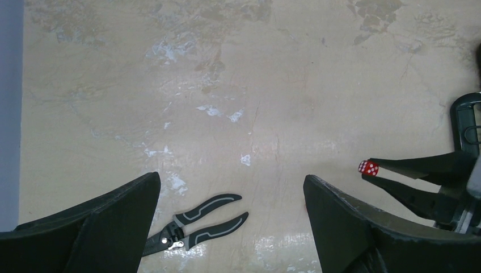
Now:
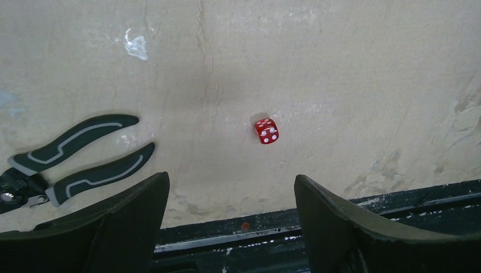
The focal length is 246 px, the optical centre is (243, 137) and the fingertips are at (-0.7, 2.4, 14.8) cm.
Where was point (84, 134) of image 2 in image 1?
[213, 203]
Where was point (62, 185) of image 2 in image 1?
[194, 235]
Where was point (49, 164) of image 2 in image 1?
[191, 220]
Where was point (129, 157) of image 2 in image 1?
[234, 219]
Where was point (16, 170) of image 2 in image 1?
[174, 223]
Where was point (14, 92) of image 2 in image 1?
[184, 180]
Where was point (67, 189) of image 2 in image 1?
[196, 238]
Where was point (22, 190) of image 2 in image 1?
[172, 236]
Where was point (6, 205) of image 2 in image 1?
[162, 245]
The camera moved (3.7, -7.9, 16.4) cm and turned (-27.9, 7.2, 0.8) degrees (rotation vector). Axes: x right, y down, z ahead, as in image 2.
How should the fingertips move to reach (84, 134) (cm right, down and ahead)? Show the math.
Match in image 1: (213, 203)
Lens distortion: small
Without the rotation = (213, 203) rotated by (27.9, -7.2, -0.8) degrees = (181, 81)
Parallax in x = 181 - 84 = 97 px
Pixels from centre = 181 - 243 = -62 px
Depth = (focal length * move right - pixels from centre * move ahead) / parallax = (246 * 3.7 - (-62) * 16.4) / 97 = (910.2 - (-1016.8)) / 97 = 1927 / 97 = 19.9 cm
Right of the camera = (x - centre x) * depth / focal length = (84 - 243) * 19.9 / 246 = -12.9 cm
Down from the camera = (y - centre y) * depth / focal length = (134 - 137) * 19.9 / 246 = -0.2 cm
Offset = (right, down, depth) - fingertips = (-12.9, -0.2, 19.9) - (-0.7, 2.4, 14.8) = (-12.2, -2.6, 5.1) cm
Between the fingers? no
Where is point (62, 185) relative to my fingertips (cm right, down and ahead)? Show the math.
Match in image 1: (194, 235)
Lens distortion: small
Without the rotation = (194, 235) rotated by (27.9, -7.2, -0.8) degrees = (165, 112)
Parallax in x = 165 - 62 = 103 px
Pixels from centre = 165 - 243 = -78 px
Depth = (focal length * move right - pixels from centre * move ahead) / parallax = (246 * 3.7 - (-78) * 16.4) / 103 = (910.2 - (-1279.2)) / 103 = 2189.4 / 103 = 21.3 cm
Right of the camera ≈ -16.0 cm
Down from the camera ≈ 4.2 cm
Offset = (right, down, depth) - fingertips = (-16.0, 4.2, 21.3) - (-0.7, 2.4, 14.8) = (-15.3, 1.8, 6.5) cm
Between the fingers? no
